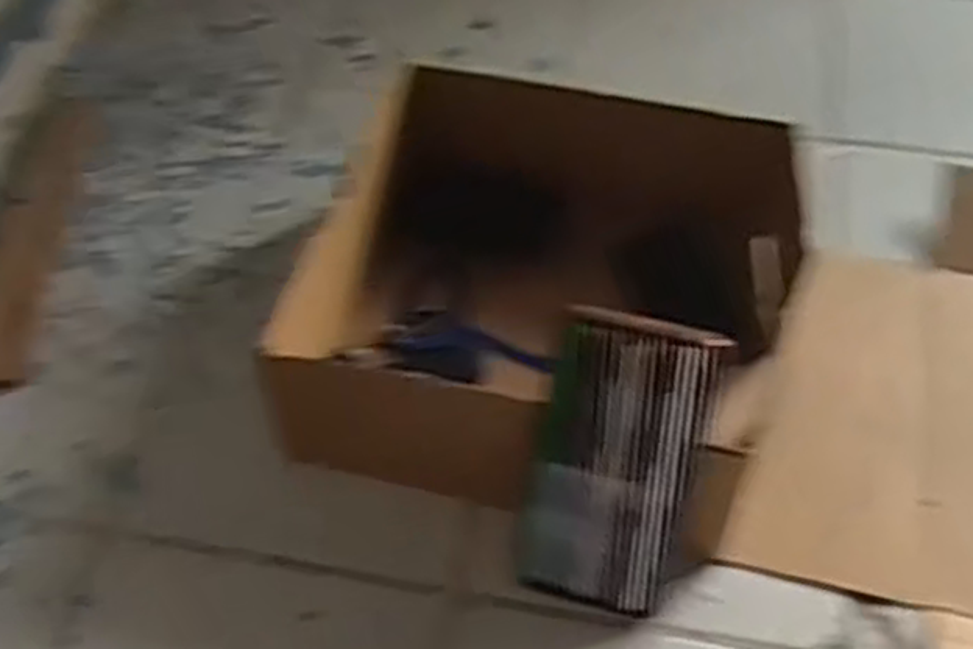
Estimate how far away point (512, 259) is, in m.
0.62
